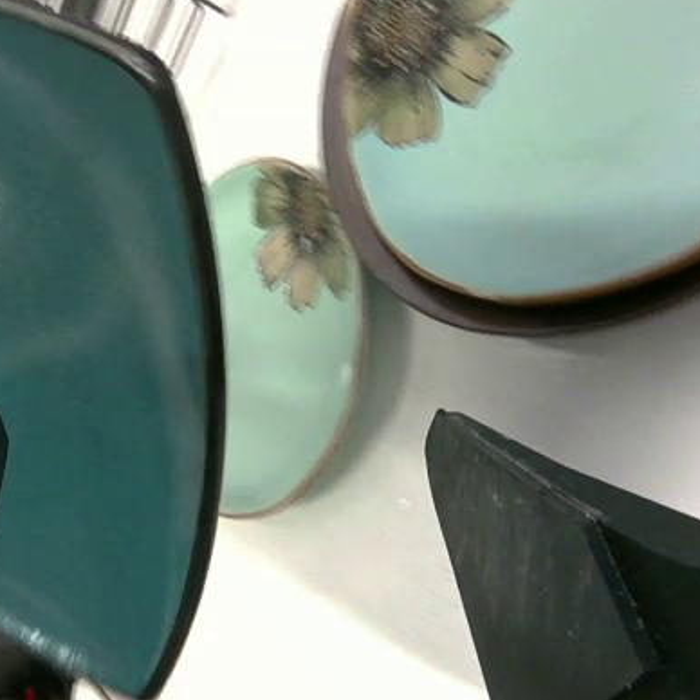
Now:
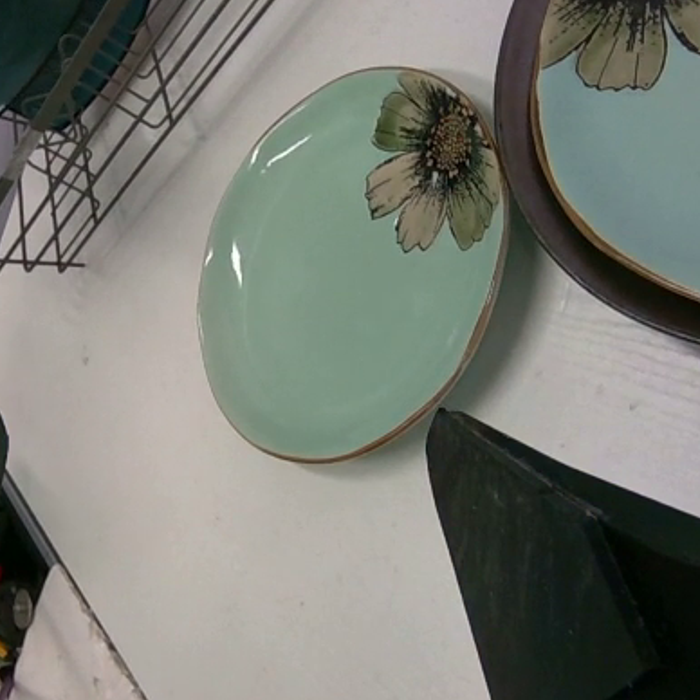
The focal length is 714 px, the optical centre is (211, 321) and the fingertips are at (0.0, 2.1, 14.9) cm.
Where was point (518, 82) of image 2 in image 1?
[339, 154]
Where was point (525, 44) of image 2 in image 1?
[338, 123]
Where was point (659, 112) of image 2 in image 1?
[445, 155]
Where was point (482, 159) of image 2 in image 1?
[333, 222]
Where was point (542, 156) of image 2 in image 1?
[369, 210]
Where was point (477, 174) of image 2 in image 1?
[333, 234]
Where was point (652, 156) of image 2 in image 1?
[447, 191]
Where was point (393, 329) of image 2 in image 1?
[304, 379]
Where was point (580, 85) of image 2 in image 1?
[384, 147]
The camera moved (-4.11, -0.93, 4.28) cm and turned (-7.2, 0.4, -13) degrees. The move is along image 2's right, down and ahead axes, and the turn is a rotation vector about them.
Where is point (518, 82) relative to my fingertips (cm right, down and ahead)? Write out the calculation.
Same point in image 1: (339, 154)
Lens distortion: small
Corrected for the turn = (339, 154) rotated by (7.2, -0.4, 13) degrees = (384, 91)
Parallax in x = 384 - 518 = -134 px
Pixels from centre = 384 - 211 = 173 px
Depth = (focal length × move right - pixels from centre × move ahead) / parallax = (714 × (-4.11) - 173 × 4.28) / (-134) = (-2934.54 - 740.44) / (-134) = -3674.98 / (-134) = 27.4 cm
Right of the camera ≈ 11.9 cm
Down from the camera ≈ -9.3 cm
From the fingertips = (right, down, depth) - fingertips = (11.9, -9.3, 27.4) - (0.0, 2.1, 14.9) = (11.9, -11.4, 12.5) cm
Between the fingers? no
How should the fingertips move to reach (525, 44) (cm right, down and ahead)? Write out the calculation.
Same point in image 1: (338, 123)
Lens distortion: small
Corrected for the turn = (338, 123) rotated by (7.2, -0.4, 13) degrees = (391, 59)
Parallax in x = 391 - 525 = -134 px
Pixels from centre = 391 - 211 = 180 px
Depth = (focal length × move right - pixels from centre × move ahead) / parallax = (714 × (-4.11) - 180 × 4.28) / (-134) = (-2934.54 - 770.4) / (-134) = -3704.94 / (-134) = 27.6 cm
Right of the camera ≈ 12.3 cm
Down from the camera ≈ -10.9 cm
From the fingertips = (right, down, depth) - fingertips = (12.3, -10.9, 27.6) - (0.0, 2.1, 14.9) = (12.3, -13.0, 12.7) cm
Between the fingers? no
